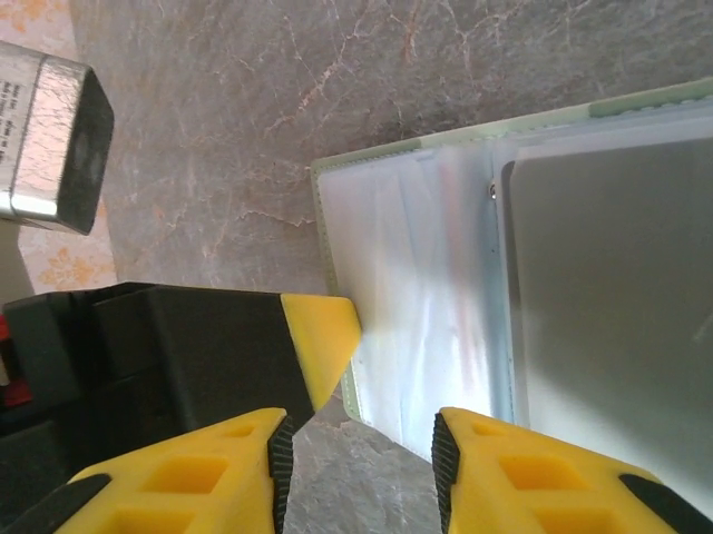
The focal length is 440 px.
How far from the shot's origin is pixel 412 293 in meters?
0.131

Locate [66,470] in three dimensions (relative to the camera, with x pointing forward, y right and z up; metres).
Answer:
(0.086, -0.059, -0.041)

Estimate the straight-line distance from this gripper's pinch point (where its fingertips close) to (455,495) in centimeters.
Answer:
2.4

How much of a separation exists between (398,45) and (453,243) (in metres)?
0.062

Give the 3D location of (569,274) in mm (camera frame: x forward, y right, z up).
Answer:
(100, 48, -3)

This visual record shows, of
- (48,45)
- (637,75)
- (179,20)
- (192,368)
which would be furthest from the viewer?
(48,45)

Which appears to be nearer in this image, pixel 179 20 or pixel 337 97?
pixel 337 97

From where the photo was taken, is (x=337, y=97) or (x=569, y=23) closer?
(x=569, y=23)

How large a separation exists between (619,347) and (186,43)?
246mm

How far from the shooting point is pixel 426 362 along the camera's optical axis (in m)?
0.133

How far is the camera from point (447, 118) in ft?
0.397

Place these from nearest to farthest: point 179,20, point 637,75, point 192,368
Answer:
1. point 637,75
2. point 192,368
3. point 179,20

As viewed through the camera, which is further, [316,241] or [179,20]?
[179,20]

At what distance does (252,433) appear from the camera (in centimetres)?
7.7

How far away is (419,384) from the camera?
0.138m

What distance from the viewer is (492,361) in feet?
0.376

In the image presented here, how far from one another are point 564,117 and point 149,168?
299mm

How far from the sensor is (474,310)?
0.115 metres

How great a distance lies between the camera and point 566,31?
3.71 inches

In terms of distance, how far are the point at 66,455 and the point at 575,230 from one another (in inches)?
4.65

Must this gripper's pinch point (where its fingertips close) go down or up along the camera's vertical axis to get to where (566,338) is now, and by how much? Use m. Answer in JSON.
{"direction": "up", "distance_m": 0.018}

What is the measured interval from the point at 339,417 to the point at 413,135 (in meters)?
0.125

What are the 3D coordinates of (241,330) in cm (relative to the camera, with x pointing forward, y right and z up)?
(11.3, -3.1, -1.8)

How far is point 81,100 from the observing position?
0.371 feet

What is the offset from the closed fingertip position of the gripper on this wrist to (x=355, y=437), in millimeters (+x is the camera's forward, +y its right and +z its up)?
(91, -3, -39)

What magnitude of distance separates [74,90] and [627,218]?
0.137 m

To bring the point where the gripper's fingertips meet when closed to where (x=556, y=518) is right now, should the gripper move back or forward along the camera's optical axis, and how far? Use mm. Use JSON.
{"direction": "back", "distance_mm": 36}
